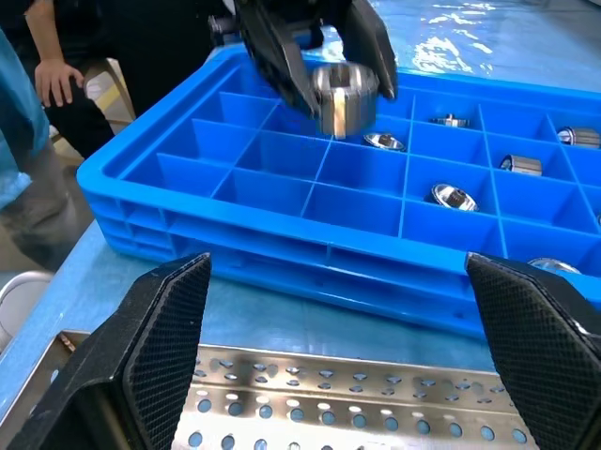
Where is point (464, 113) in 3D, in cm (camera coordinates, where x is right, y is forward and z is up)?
(13.1, 28.6, 9.0)

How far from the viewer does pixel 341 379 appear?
6.23 inches

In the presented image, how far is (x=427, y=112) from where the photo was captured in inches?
11.50

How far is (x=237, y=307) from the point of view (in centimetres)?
19.6

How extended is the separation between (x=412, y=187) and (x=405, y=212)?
4.3cm

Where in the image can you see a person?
(38, 66)

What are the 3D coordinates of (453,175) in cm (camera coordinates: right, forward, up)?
(10.1, 23.7, 3.4)

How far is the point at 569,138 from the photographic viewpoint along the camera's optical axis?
268mm

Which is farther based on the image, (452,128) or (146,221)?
(452,128)

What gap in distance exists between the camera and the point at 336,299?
18.9 cm

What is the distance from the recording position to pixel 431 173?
0.239 meters

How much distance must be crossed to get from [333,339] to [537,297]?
12.5 cm

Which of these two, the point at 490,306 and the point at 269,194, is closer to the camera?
the point at 490,306

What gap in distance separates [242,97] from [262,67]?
0.116 m

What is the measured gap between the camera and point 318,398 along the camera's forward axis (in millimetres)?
169

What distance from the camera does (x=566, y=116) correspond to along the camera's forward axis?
0.900 feet

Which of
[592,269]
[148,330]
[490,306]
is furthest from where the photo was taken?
[592,269]

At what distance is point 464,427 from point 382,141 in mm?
186
